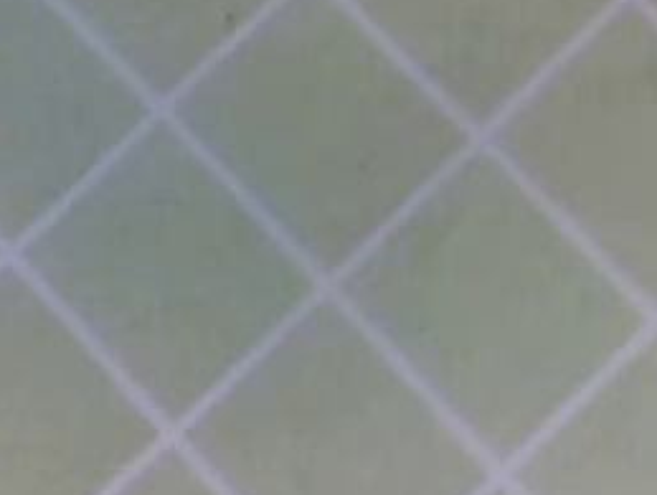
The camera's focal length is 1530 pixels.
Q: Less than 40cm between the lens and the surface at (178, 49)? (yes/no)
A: Yes.
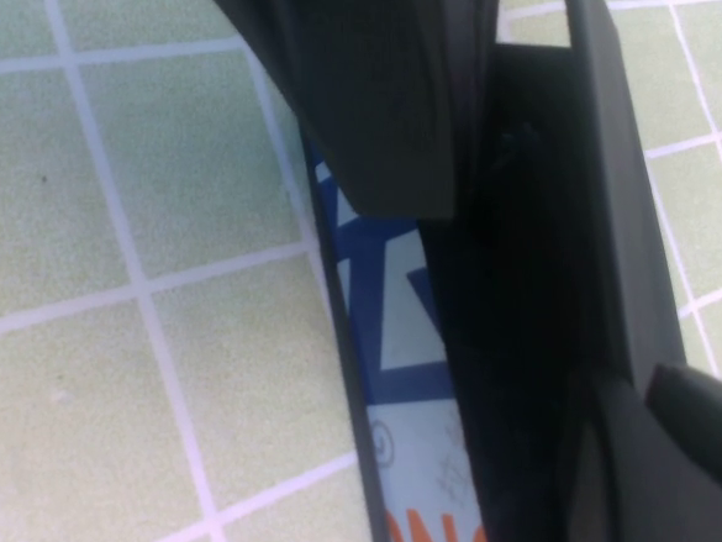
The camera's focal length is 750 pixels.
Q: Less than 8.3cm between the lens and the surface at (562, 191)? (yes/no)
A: No.
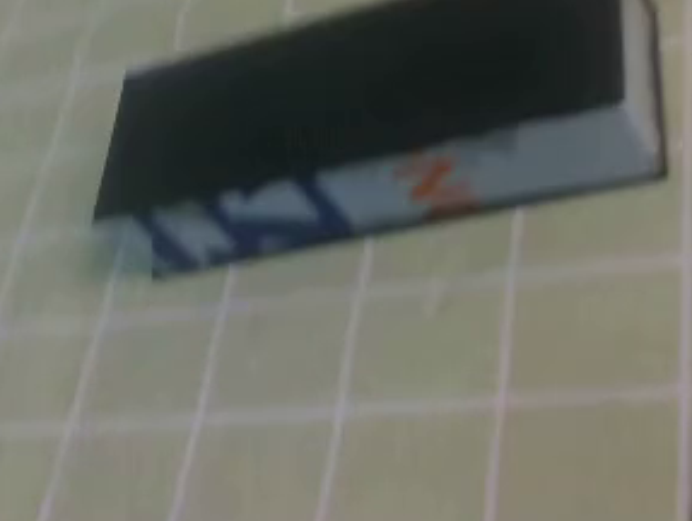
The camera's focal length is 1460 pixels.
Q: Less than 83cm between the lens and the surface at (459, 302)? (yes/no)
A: Yes.
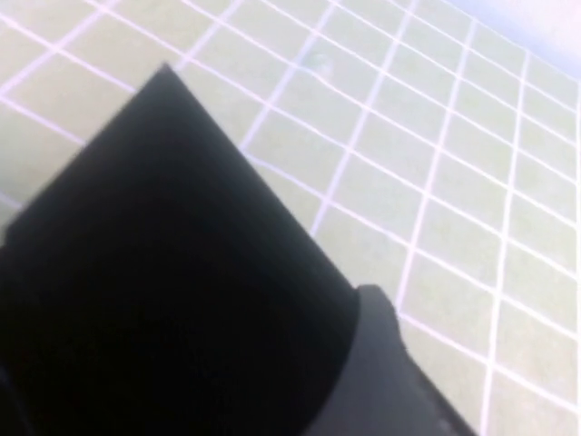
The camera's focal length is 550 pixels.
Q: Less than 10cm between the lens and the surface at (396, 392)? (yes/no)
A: Yes.
